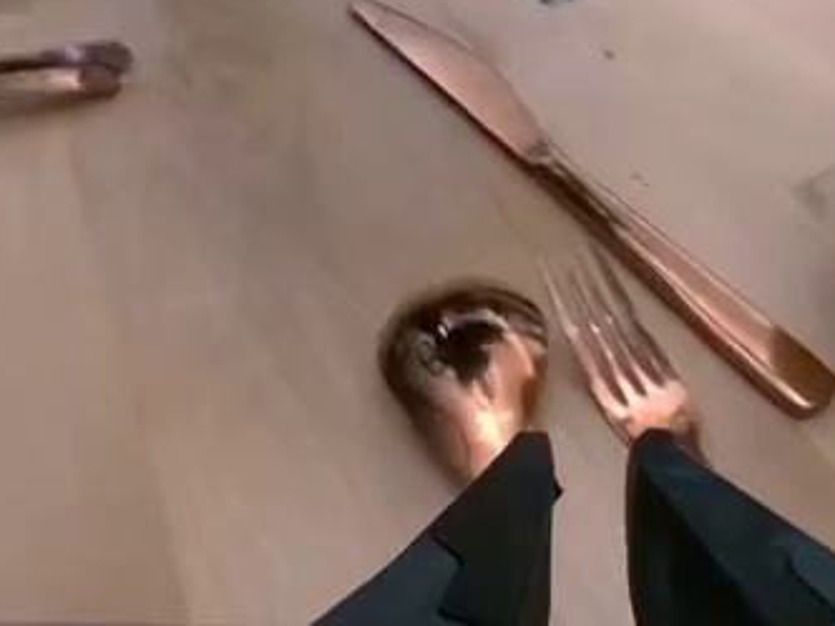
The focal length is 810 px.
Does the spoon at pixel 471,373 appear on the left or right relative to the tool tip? left
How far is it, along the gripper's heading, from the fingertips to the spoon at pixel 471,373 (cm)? 8.9 cm
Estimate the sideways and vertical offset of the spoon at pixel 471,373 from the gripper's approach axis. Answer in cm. 2.1 cm left; 2.8 cm down
